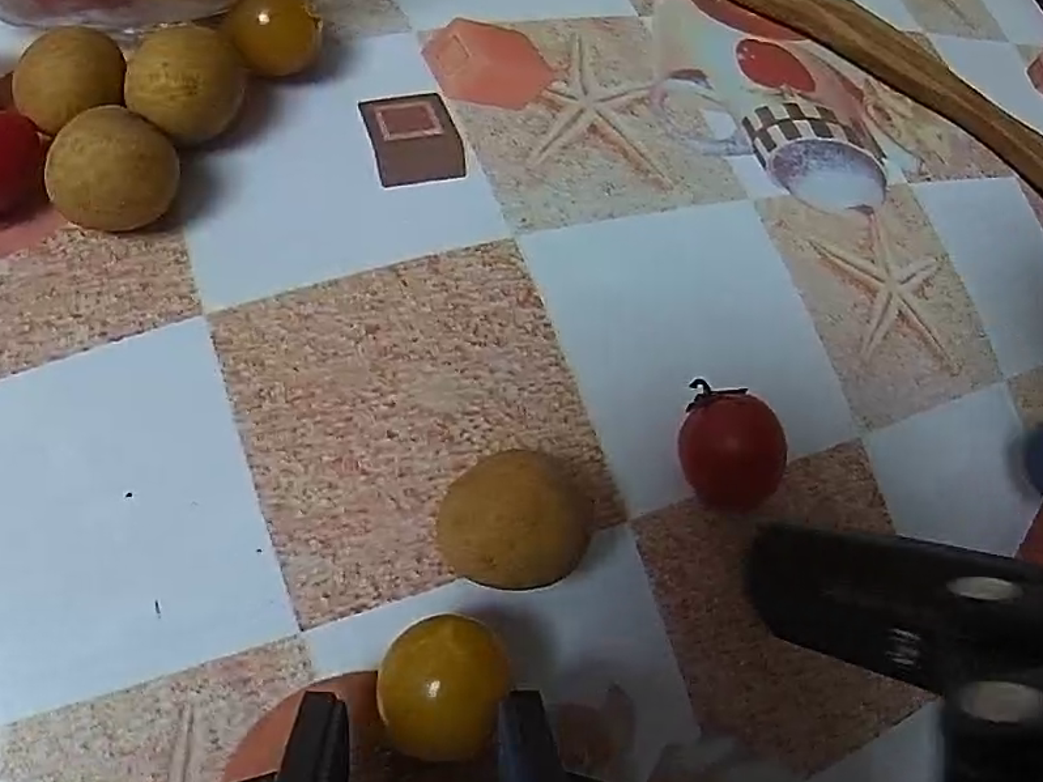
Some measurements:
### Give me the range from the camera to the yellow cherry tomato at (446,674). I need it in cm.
about 12.6 cm

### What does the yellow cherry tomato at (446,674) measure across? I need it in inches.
about 0.8 in

